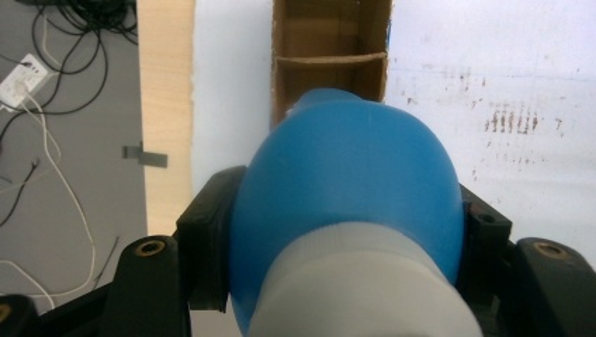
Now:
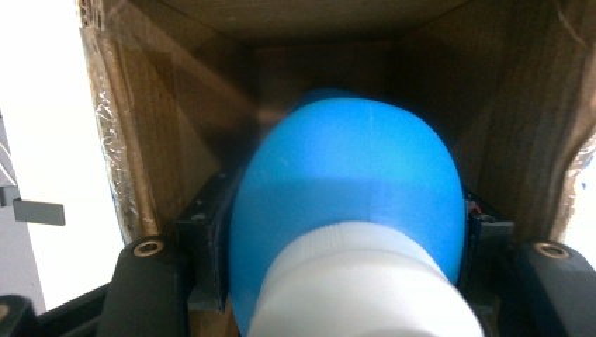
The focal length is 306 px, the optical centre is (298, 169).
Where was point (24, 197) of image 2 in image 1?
[145, 149]
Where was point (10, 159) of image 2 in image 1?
[142, 127]
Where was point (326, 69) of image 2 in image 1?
[322, 83]
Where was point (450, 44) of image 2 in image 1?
[367, 75]
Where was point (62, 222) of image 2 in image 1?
[166, 165]
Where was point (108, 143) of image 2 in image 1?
[271, 96]
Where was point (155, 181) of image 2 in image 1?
[276, 109]
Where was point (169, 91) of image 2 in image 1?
[278, 86]
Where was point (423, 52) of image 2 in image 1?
[362, 77]
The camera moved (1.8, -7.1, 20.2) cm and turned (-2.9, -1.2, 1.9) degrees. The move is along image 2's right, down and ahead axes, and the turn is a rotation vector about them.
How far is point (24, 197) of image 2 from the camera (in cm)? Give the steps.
Match in image 1: (145, 149)
Lens distortion: small
Without the rotation = (145, 149) rotated by (2.9, 1.2, -1.9) degrees = (151, 139)
Disparity in x = 151 - 24 = 127 px
Pixels from centre = 151 - 298 = -147 px
Depth = (focal length * move right - pixels from centre * move ahead) / disparity = (306 * 1.8 - (-147) * 20.2) / 127 = (550.8 - (-2969.4)) / 127 = 3520.2 / 127 = 27.7 cm
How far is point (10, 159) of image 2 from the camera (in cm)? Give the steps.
Match in image 1: (142, 127)
Lens distortion: small
Without the rotation = (142, 127) rotated by (2.9, 1.2, -1.9) degrees = (147, 117)
Disparity in x = 147 - 10 = 137 px
Pixels from centre = 147 - 298 = -151 px
Depth = (focal length * move right - pixels from centre * move ahead) / disparity = (306 * 1.8 - (-151) * 20.2) / 137 = (550.8 - (-3050.2)) / 137 = 3601 / 137 = 26.3 cm
